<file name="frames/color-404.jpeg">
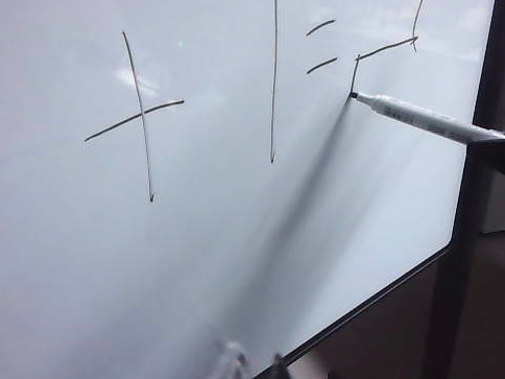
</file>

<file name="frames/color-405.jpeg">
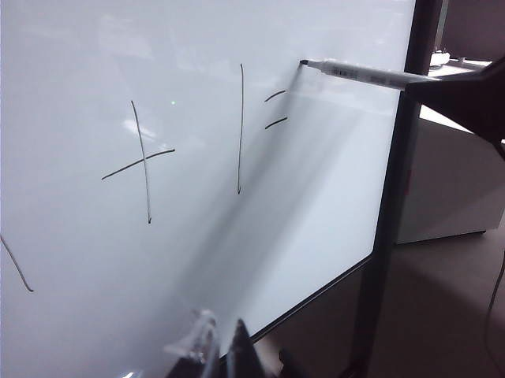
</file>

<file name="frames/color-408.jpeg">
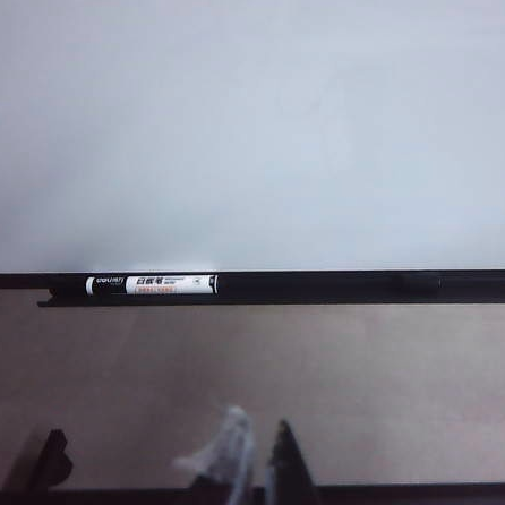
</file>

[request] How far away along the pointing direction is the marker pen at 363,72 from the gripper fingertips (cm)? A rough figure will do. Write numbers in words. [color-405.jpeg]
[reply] Twenty-eight centimetres
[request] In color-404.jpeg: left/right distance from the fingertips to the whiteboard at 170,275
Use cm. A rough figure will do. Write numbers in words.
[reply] Nine centimetres left
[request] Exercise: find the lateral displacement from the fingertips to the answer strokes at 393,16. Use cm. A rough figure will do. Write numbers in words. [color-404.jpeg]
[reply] Eight centimetres right
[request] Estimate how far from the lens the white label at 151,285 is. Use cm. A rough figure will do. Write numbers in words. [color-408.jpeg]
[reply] Forty-two centimetres
